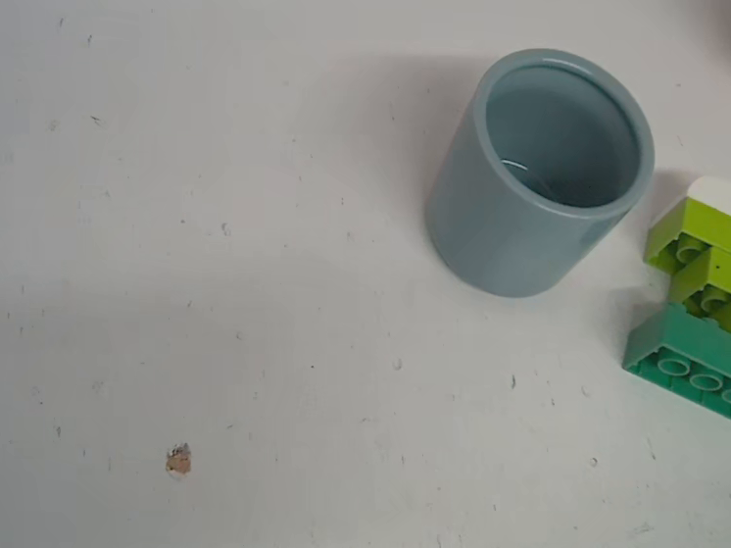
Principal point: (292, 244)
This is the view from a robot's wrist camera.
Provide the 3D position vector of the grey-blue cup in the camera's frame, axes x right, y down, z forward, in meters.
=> (0.092, -0.058, 0.313)
